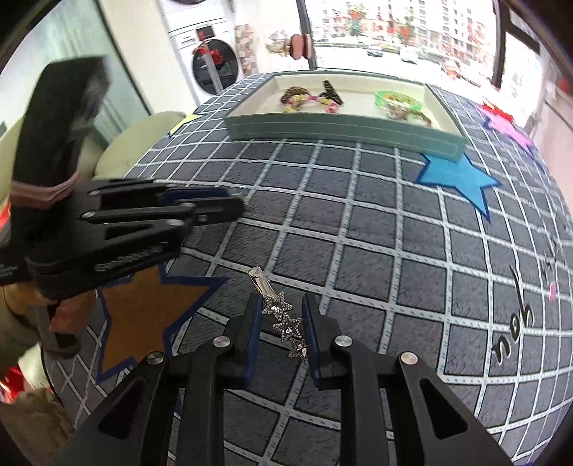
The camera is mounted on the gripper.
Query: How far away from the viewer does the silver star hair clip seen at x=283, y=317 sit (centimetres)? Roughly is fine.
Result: It's 12 cm away.
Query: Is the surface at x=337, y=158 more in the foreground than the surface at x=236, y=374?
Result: No.
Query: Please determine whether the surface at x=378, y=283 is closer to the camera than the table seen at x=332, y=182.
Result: Yes.
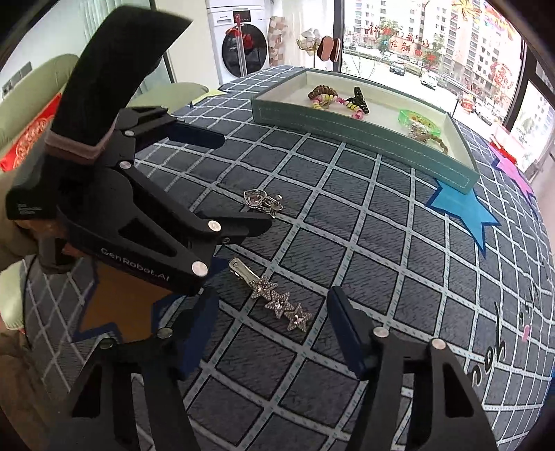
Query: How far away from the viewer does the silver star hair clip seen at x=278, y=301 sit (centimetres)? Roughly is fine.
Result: It's 12 cm away.
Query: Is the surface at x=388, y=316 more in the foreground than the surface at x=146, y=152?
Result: Yes.
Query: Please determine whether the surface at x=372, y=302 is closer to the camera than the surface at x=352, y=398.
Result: No.
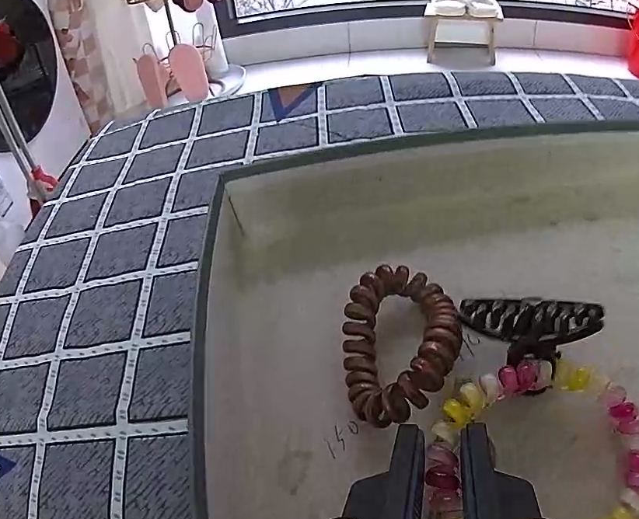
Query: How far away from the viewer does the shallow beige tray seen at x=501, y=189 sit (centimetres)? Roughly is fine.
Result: It's 20 cm away.
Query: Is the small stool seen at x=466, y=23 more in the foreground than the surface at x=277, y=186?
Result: No.
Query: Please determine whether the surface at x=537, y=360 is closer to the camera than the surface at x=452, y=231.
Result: Yes.
